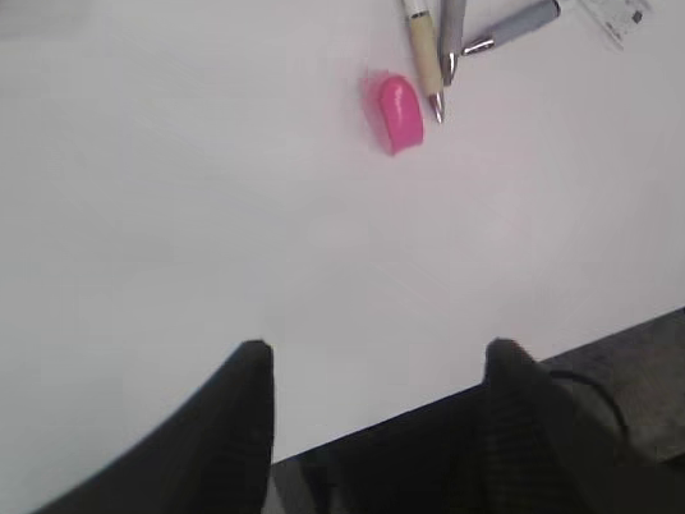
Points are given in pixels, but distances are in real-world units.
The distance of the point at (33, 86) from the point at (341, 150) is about 5.6 inches.
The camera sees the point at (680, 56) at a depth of 13.6 inches.
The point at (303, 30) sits 11.9 inches from the camera.
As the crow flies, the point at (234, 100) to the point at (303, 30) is 1.9 inches.
